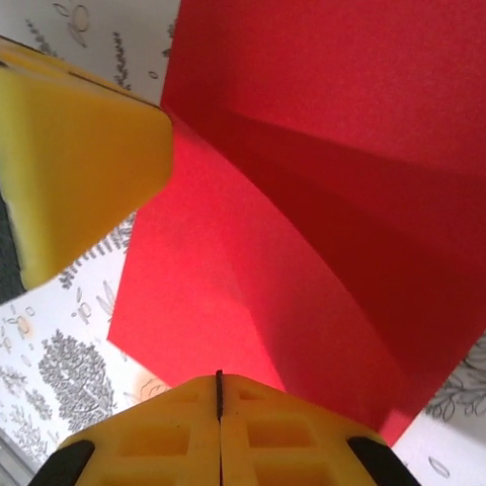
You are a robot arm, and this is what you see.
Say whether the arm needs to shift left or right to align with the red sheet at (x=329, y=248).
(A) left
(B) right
B

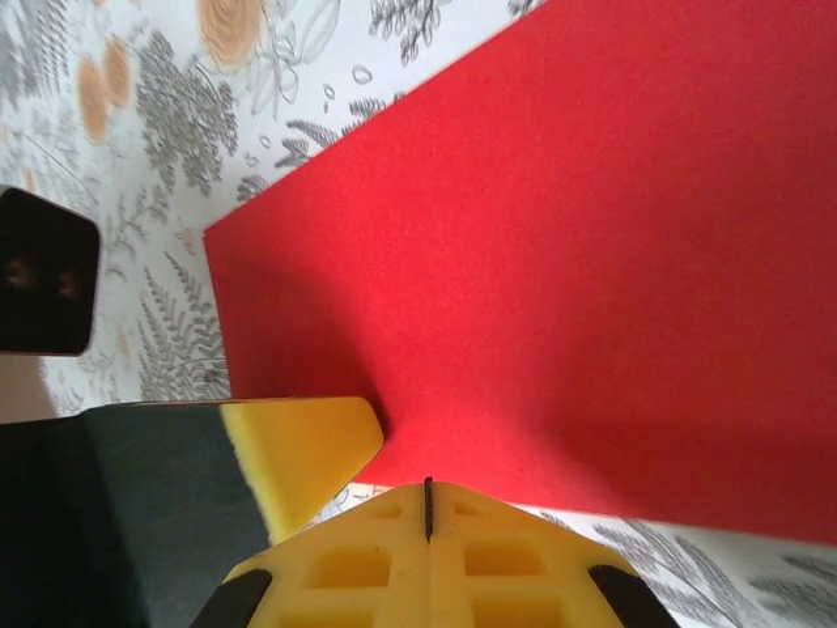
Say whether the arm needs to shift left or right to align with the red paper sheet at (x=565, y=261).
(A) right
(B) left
A

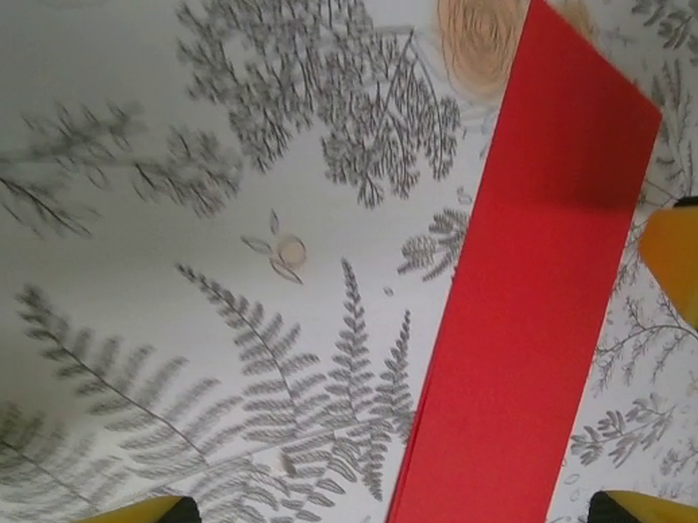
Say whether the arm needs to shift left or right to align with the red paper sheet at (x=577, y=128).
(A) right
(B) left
A

